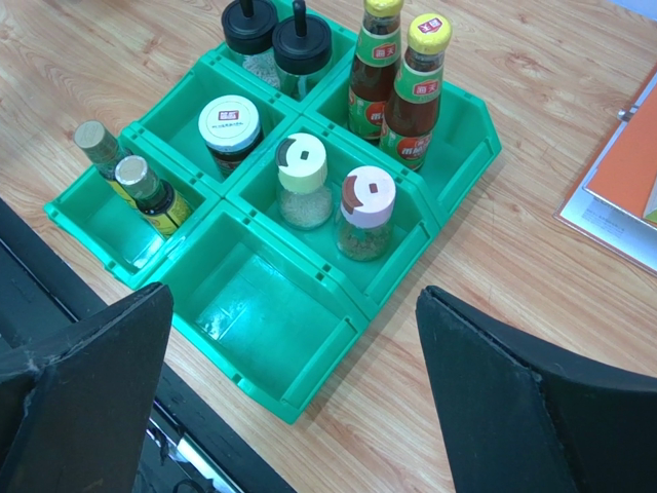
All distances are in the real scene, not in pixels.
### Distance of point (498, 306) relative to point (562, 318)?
Approximately 6.1 centimetres

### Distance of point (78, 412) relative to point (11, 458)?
Approximately 2.0 centimetres

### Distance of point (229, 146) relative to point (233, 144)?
Approximately 0.5 centimetres

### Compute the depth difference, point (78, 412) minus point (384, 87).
Approximately -35.2 centimetres

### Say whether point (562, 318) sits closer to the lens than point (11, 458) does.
No

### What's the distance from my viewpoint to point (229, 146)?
Approximately 42.5 centimetres

